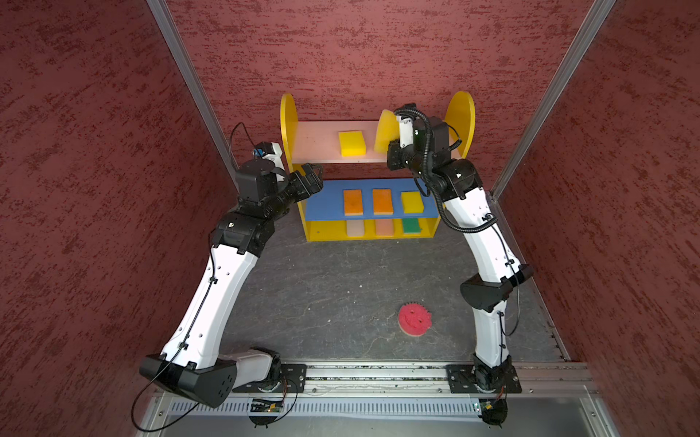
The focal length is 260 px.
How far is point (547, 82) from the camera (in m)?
0.896
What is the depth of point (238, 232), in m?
0.447
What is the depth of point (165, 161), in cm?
76.7
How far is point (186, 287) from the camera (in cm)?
85.9
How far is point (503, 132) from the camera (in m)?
1.039
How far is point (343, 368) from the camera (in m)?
0.782
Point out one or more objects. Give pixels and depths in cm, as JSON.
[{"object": "small yellow square sponge", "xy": [413, 204], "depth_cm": 96.2}, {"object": "green sponge", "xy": [411, 224], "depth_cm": 107.9}, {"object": "salmon pink sponge", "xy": [384, 227], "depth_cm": 105.9}]
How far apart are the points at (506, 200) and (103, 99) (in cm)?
140.9
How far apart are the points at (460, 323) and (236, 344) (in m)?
0.718
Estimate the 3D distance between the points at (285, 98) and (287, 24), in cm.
24.2
